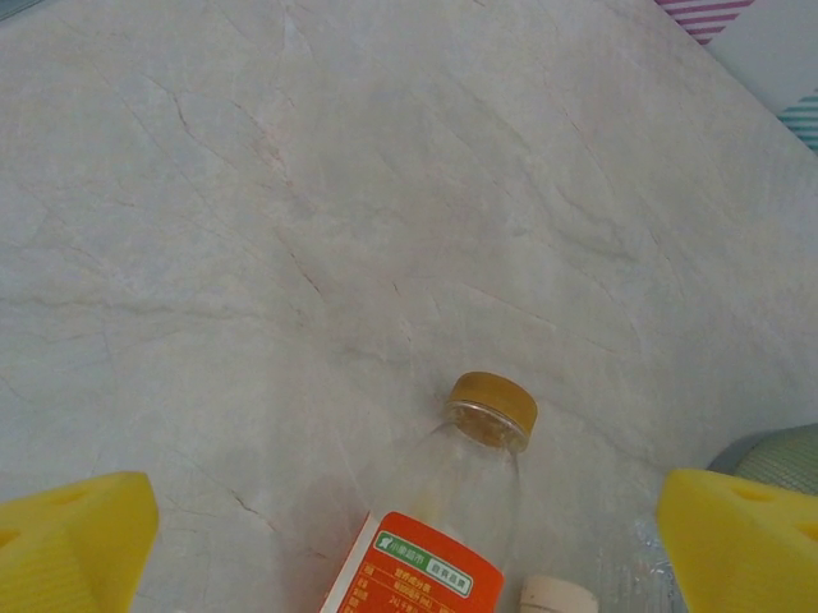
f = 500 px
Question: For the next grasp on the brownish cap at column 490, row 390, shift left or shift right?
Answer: right

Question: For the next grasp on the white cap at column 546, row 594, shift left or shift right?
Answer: right

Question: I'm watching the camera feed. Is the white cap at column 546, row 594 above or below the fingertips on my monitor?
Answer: below

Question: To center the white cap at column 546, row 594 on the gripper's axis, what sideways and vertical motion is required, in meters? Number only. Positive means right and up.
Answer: [0.06, -0.13]

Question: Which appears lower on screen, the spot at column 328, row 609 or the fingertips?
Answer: the spot at column 328, row 609

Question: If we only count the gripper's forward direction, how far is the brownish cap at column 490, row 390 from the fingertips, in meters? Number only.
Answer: 0.11

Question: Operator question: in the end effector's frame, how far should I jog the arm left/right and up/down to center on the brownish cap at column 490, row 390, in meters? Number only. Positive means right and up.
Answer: [0.04, -0.05]

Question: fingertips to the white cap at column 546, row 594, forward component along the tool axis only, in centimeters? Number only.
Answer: 7

